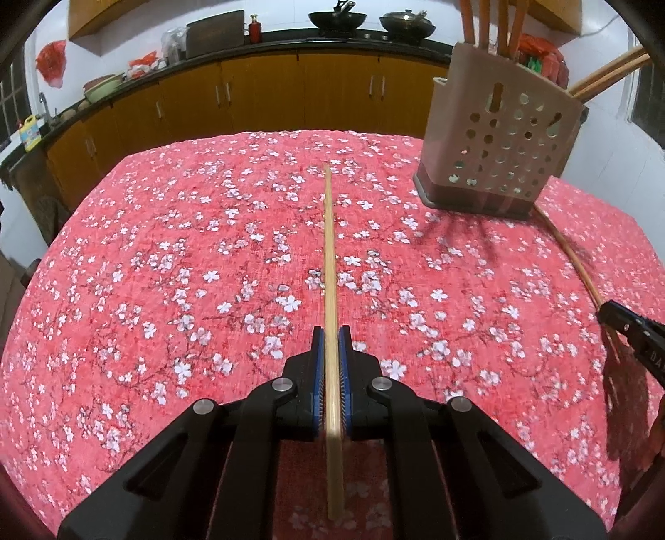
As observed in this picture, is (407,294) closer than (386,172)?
Yes

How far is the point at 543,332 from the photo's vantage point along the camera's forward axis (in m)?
0.129

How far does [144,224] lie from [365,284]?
0.657 ft

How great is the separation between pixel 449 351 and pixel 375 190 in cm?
14.8

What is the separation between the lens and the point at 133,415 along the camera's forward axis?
9.2 centimetres

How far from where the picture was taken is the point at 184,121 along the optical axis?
1.041 m

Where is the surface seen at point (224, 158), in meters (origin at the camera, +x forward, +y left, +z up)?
(0.254, 0.122, 0.127)

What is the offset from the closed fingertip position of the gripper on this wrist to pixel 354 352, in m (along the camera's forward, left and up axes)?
(-0.034, -0.009, 0.003)

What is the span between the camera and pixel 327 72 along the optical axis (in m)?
0.934

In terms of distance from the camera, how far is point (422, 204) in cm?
20.7

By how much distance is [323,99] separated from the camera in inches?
41.32

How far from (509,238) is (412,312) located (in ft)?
0.429

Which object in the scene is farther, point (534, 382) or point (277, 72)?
point (277, 72)

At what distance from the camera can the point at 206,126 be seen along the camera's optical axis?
1092 mm

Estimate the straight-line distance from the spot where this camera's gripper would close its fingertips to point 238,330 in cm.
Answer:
5.1

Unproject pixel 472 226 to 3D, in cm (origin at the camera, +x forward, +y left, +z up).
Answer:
(19.4, -12.0, 3.7)

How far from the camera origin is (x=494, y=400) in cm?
10.5

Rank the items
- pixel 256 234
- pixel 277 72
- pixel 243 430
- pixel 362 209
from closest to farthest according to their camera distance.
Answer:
pixel 243 430, pixel 256 234, pixel 362 209, pixel 277 72

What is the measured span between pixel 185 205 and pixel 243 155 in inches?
3.84

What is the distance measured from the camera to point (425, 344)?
12.9 cm

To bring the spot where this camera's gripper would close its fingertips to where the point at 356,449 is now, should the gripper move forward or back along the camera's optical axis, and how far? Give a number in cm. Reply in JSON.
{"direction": "back", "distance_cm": 3.5}

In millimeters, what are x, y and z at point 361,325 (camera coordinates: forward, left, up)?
(136, -16, -30)

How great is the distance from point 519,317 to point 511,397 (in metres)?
0.058

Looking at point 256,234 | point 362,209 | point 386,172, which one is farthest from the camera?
point 386,172

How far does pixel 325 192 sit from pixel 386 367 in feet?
0.485

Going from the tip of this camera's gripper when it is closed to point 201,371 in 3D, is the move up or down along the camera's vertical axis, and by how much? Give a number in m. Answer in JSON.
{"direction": "down", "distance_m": 0.018}

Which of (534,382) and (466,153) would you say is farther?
(466,153)
